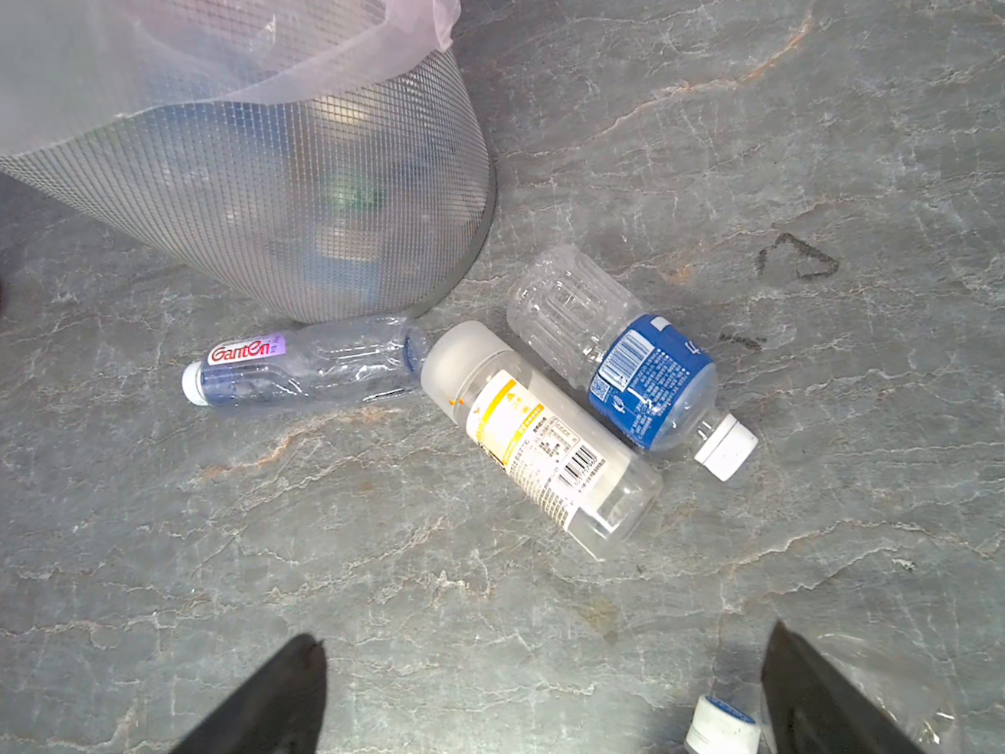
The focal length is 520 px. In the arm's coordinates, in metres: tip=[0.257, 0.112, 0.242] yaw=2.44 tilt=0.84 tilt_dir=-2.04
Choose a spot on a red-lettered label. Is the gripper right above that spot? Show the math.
Red-lettered label: at (232, 352)
Where the gripper would land: (633, 593)
Offset right in the picture ≈ -0.267 m
Offset up in the picture ≈ 0.147 m
Picture right, in the arm's axes = (cos(yaw), sin(yaw)) = (cos(2.44), sin(2.44)) = (-0.764, 0.645)
Picture up, in the arm's axes = (-sin(yaw), cos(yaw)) = (-0.645, -0.764)
Move = offset right * picture right + offset up * picture up = -0.267 * (-0.764, 0.645) + 0.147 * (-0.645, -0.764) = (0.109, -0.285) m
Target = tip + move = (0.257, 0.112) + (0.109, -0.285) = (0.366, -0.173) m
Distance to move = sqrt(0.109^2 + (-0.285)^2) = 0.305 m
Lined up (within 0.02 m)? 0.305 >= 0.02, so no
